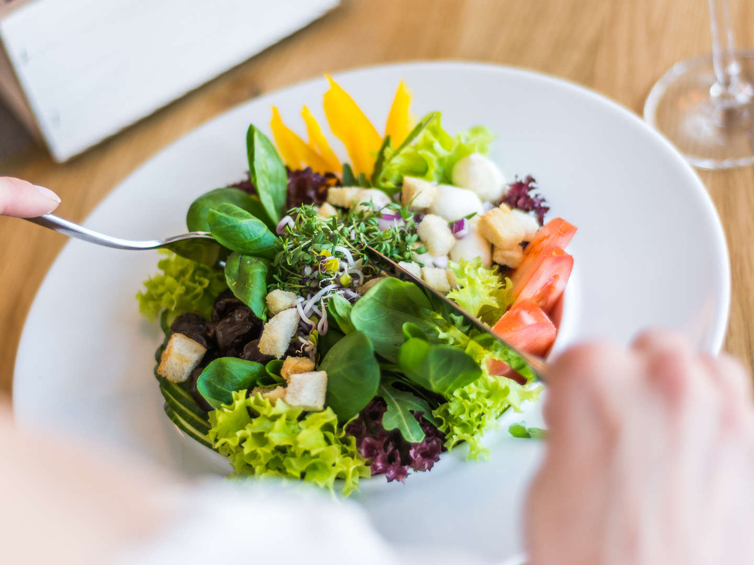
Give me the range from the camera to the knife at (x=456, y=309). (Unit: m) approx. 0.411m
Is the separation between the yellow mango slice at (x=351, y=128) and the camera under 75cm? yes
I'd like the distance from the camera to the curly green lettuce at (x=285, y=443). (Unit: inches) approx. 15.8in
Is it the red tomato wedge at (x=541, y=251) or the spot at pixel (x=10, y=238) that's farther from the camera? the spot at pixel (x=10, y=238)
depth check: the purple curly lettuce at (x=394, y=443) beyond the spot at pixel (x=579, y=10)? no
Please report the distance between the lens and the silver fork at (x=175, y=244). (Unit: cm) approx. 47.4cm
